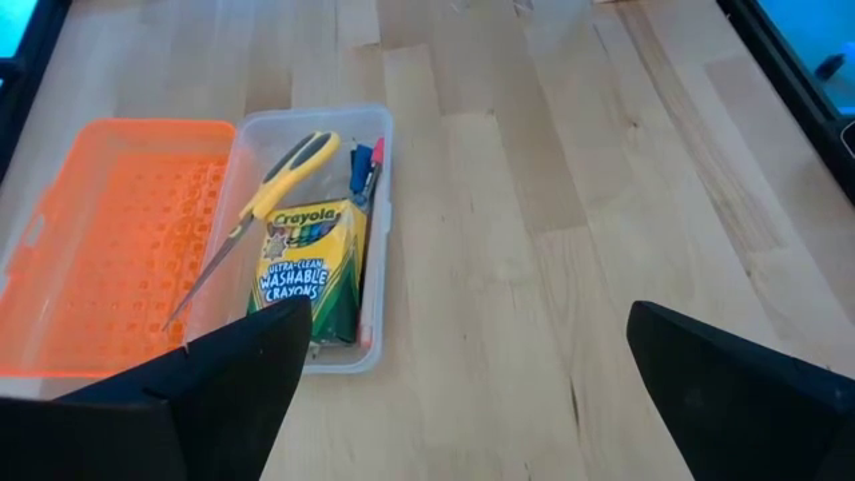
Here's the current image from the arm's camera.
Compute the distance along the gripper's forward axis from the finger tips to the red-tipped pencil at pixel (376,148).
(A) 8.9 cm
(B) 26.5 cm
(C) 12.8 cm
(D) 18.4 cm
(B)
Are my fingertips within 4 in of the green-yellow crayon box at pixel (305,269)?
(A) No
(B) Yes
(A)
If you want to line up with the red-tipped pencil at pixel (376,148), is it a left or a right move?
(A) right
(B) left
(B)
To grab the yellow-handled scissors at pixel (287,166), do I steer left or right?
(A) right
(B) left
(B)
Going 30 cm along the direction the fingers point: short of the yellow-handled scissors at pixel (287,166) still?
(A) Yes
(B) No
(B)
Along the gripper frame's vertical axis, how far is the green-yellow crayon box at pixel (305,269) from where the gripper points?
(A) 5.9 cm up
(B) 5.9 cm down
(B)
